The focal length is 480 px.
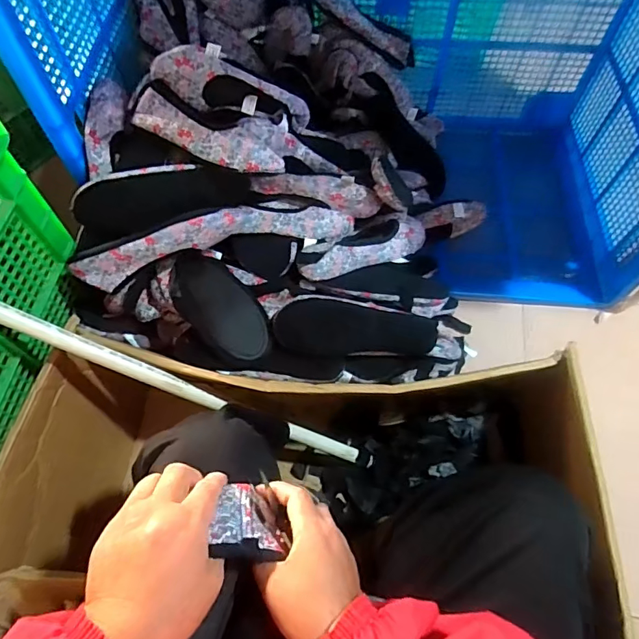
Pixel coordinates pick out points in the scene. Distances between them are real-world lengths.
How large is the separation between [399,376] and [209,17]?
82.4 centimetres

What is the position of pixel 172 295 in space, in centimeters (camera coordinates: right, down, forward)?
(-23.3, -3.8, 76.0)

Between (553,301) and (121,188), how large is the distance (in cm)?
90.8

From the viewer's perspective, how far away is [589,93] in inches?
44.73

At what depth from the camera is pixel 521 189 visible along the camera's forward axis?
121.1 centimetres

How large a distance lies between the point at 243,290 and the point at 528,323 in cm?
65.6

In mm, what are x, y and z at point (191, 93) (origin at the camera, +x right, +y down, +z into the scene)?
(-206, -366, 776)

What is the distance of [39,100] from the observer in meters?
0.66

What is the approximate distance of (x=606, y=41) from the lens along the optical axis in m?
1.07

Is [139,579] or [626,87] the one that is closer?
[139,579]

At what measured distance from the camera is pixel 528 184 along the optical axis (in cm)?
121.3

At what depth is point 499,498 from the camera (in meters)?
0.49

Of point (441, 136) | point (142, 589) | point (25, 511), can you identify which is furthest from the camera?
point (441, 136)

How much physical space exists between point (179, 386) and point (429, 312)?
0.45 m

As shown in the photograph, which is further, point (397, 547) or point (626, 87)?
point (626, 87)

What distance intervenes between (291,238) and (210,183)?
160 millimetres

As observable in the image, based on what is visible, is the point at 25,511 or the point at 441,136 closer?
the point at 25,511

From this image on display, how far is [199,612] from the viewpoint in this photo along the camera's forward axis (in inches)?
12.74

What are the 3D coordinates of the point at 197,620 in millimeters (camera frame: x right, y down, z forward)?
(-82, 202, 322)

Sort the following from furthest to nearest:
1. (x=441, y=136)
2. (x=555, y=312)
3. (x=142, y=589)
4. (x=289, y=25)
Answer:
1. (x=441, y=136)
2. (x=555, y=312)
3. (x=289, y=25)
4. (x=142, y=589)

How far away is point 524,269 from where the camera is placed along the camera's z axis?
1089 mm

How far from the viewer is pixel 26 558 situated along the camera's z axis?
0.64 metres

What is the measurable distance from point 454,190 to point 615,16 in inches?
18.72
